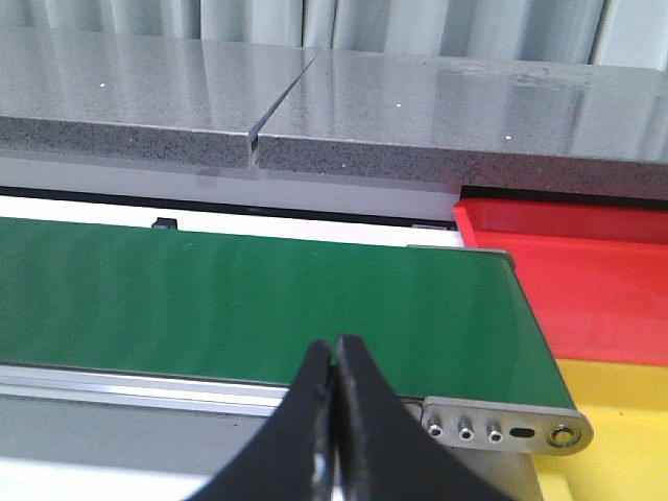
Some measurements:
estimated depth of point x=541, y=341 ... 29.5 centimeters
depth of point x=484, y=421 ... 24.8 centimeters
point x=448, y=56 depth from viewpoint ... 109.0 centimeters
